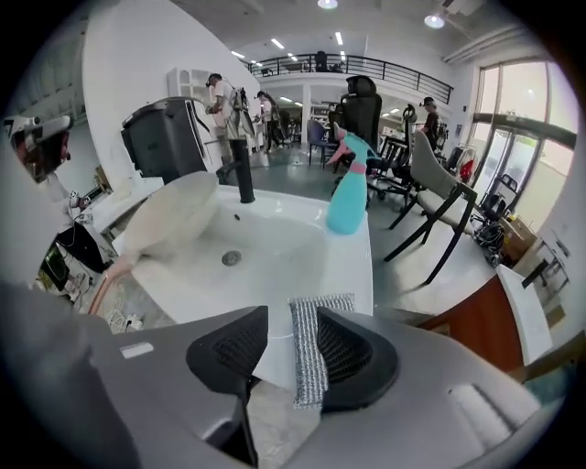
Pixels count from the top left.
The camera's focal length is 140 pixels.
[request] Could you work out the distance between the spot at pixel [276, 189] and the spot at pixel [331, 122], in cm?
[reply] About 181.3 centimetres apart.
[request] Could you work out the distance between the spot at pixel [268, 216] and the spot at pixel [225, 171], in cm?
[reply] About 15.3 centimetres apart.
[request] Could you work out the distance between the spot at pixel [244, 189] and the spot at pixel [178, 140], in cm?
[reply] About 111.2 centimetres apart.
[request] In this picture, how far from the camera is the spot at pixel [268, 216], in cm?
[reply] Roughly 36.3 centimetres from the viewpoint.
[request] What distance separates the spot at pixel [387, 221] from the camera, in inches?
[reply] It's roughly 46.3 inches from the lens.
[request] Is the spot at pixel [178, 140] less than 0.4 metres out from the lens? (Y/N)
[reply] N
